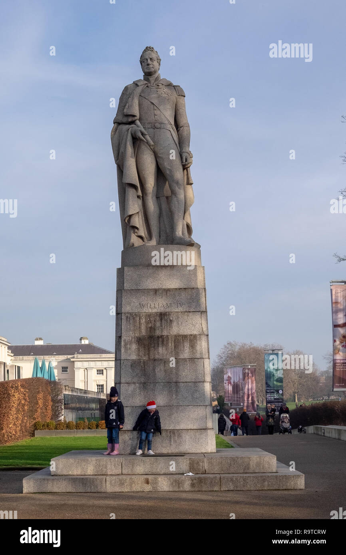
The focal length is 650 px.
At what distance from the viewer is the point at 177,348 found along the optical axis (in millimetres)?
12117

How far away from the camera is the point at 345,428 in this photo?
26.6 meters

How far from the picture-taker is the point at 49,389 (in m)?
42.5

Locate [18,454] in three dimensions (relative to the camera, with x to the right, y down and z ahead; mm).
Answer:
(-5219, 6005, 21953)

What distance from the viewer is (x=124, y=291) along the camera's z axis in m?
12.6

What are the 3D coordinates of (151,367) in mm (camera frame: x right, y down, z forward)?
(-397, 1667, 12039)

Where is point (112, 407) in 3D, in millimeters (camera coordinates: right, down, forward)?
(-1084, 2352, 11680)

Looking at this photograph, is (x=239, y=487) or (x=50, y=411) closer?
(x=239, y=487)

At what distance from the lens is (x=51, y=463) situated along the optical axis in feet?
36.1

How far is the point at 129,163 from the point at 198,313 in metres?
3.47

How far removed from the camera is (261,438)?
31.4 meters

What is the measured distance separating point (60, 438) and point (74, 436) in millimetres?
2360

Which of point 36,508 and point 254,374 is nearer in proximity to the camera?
point 36,508

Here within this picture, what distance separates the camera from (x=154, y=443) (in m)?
11.8

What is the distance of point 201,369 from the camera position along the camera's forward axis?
39.5ft

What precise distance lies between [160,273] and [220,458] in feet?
12.3

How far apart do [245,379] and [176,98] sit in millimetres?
36174

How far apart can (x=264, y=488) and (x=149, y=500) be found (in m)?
2.00

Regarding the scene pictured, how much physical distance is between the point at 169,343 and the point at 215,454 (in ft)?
7.16

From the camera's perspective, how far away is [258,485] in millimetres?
10438

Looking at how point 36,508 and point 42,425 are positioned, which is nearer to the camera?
point 36,508
